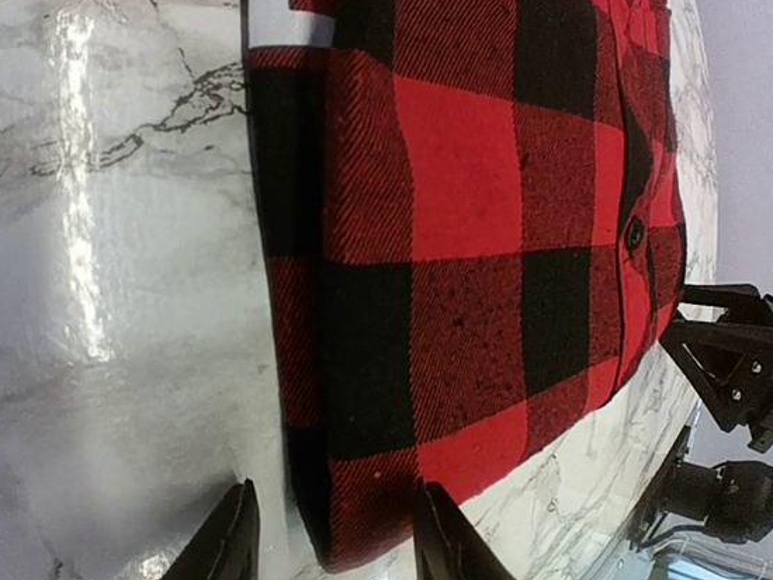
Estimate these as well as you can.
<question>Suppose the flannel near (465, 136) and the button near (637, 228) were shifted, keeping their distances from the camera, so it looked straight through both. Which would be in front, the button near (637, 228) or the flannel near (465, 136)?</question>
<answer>The flannel</answer>
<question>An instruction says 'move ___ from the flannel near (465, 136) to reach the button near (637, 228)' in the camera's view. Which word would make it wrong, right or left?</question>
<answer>Left</answer>
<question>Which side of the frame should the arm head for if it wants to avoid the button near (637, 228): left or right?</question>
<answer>Left</answer>
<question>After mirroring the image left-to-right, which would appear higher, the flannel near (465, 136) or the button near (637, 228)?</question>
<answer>The flannel</answer>
